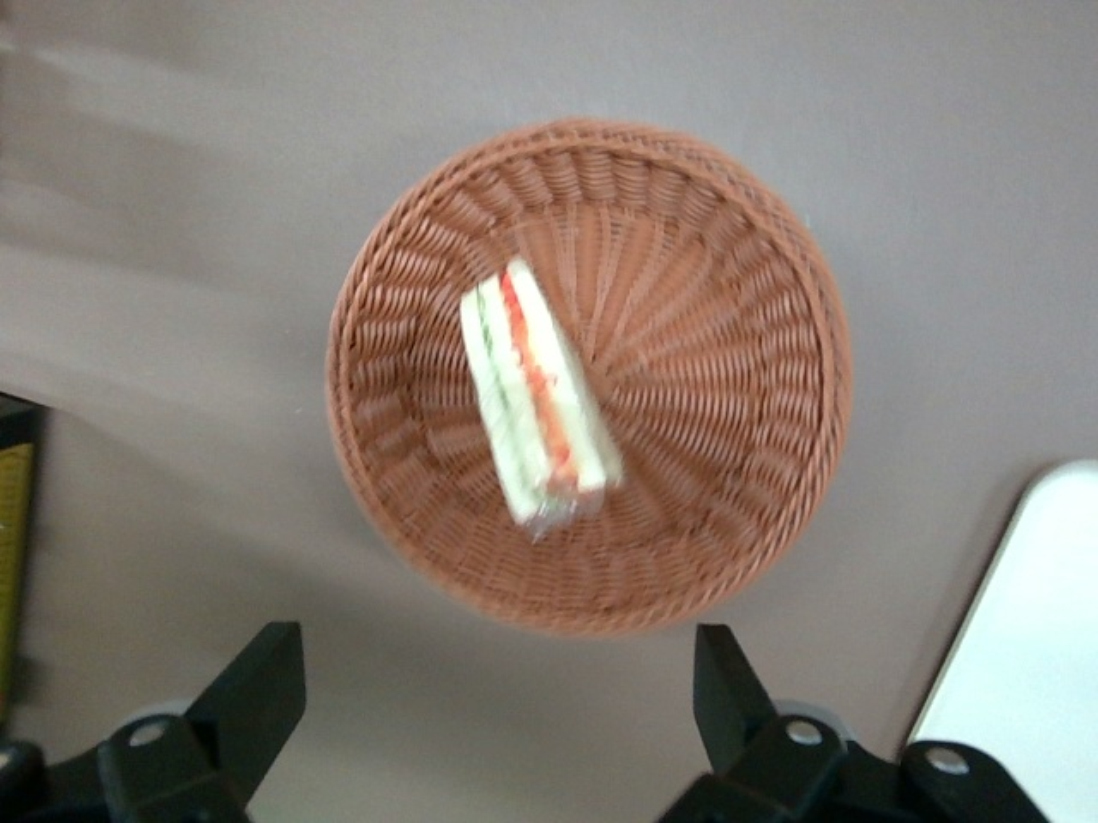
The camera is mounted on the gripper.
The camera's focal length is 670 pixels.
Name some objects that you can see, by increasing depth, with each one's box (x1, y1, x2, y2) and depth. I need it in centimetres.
wrapped sandwich: [460, 259, 623, 537]; 31.2 cm
brown wicker basket: [328, 120, 851, 634]; 39.6 cm
black and yellow box: [0, 394, 45, 727]; 43.9 cm
white rectangular object: [911, 461, 1098, 823]; 45.0 cm

